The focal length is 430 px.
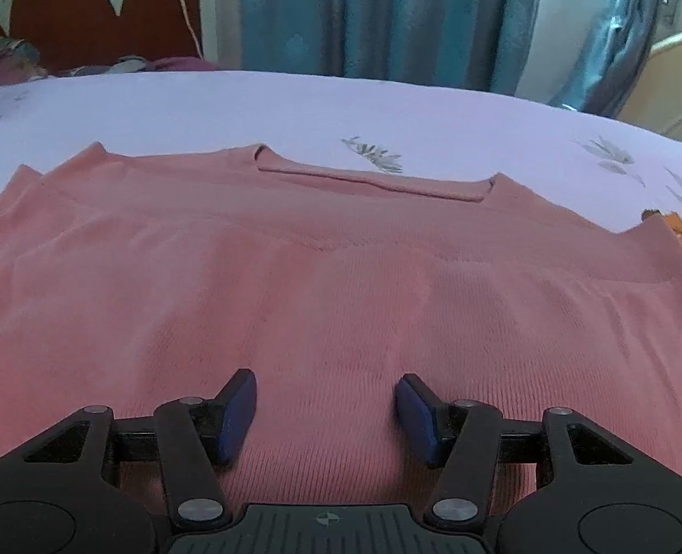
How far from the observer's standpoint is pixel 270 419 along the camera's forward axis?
122 millimetres

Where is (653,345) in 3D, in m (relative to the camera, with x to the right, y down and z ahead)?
(0.157, 0.034, 0.174)

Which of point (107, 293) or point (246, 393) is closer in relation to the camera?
point (246, 393)

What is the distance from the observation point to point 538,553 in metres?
0.045

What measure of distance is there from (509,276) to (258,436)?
118mm

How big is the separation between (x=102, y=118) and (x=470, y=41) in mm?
998

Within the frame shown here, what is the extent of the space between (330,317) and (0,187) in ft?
1.024

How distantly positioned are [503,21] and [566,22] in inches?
9.55

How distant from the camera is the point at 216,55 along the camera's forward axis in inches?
49.48

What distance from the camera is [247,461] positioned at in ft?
0.364

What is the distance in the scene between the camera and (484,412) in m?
0.091

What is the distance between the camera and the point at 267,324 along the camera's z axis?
150 mm

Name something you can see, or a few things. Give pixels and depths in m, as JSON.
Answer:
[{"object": "flowered bedsheet", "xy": [304, 110], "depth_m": 0.368}]

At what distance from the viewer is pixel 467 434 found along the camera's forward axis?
81 mm

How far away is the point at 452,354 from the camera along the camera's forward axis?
0.464 feet

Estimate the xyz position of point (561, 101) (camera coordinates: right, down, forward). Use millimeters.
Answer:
(653, -515, 1088)

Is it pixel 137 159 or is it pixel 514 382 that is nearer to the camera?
pixel 514 382

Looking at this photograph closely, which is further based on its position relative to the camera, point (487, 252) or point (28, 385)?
point (487, 252)
